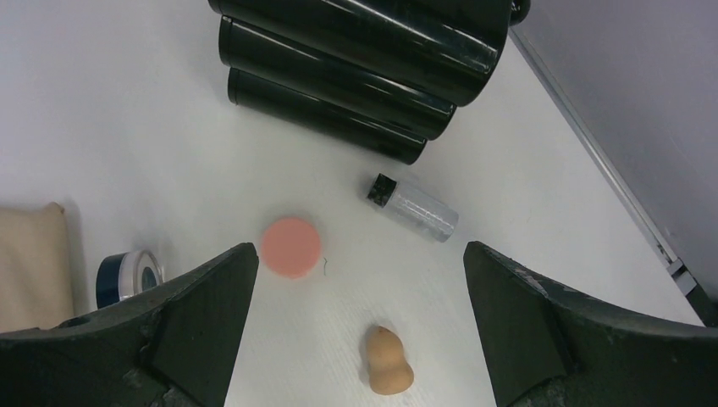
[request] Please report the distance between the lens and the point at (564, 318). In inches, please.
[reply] 3.0 inches.
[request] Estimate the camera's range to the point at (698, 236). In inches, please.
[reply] 18.8 inches.
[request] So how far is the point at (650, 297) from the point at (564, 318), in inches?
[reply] 18.4 inches.
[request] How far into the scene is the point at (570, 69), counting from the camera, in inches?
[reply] 20.1 inches.
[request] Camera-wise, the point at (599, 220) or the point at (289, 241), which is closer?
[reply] The point at (289, 241).
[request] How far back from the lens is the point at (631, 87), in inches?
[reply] 18.1 inches.
